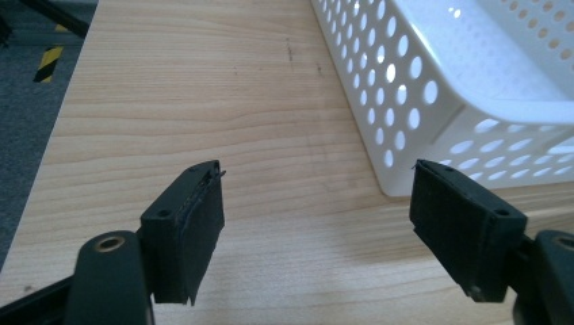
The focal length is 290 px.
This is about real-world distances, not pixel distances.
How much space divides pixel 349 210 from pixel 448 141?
0.063 m

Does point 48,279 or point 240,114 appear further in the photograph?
point 240,114

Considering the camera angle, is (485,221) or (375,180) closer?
(485,221)

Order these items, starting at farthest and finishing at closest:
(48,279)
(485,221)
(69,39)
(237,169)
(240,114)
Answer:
(69,39) > (240,114) > (237,169) > (48,279) > (485,221)

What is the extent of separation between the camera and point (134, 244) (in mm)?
64

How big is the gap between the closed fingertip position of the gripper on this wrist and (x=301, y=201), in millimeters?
48

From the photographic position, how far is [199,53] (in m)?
0.219

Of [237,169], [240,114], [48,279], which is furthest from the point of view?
[240,114]

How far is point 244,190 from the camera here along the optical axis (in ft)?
0.523

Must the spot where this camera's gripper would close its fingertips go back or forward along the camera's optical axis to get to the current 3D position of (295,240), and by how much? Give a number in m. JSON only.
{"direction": "forward", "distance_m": 0.034}

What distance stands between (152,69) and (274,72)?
8.5 centimetres

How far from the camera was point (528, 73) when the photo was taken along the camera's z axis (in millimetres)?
255

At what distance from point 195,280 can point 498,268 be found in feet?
0.244

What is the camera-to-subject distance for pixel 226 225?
14.7 cm

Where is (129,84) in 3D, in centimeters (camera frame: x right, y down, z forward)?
(-10.4, -5.2, 19.3)

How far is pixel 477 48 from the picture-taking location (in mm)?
269

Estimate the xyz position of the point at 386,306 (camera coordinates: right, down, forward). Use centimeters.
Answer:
(4.6, 6.6, 13.5)

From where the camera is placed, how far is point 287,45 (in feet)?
0.780

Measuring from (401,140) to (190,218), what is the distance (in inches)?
4.26

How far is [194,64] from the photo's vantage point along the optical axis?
0.211 m

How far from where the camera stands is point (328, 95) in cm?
21.0

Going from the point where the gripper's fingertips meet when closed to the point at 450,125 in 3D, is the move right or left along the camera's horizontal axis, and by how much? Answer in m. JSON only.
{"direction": "right", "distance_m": 0.051}

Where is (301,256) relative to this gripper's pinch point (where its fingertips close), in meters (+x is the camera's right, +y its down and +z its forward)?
(-0.003, 0.038, 0.029)

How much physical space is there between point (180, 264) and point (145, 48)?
200 millimetres

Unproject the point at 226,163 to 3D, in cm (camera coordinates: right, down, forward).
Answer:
(-3.4, 0.0, 16.8)

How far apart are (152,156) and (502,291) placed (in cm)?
16.2

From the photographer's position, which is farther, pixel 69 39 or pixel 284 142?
pixel 69 39
